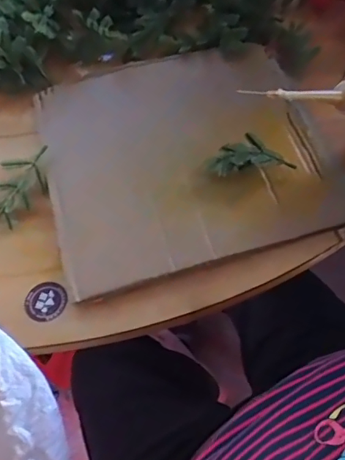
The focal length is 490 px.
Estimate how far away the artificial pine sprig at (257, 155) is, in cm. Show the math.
Opposite edges: (210, 173), (294, 164)
Real span ~ 8.3 cm
Span in pixels = sqrt((294 - 210)**2 + (173 - 164)**2) = 84 px
Distance from the camera = focal length * real span / span in pixels = 490 * 8.3 / 84 = 48.4 cm
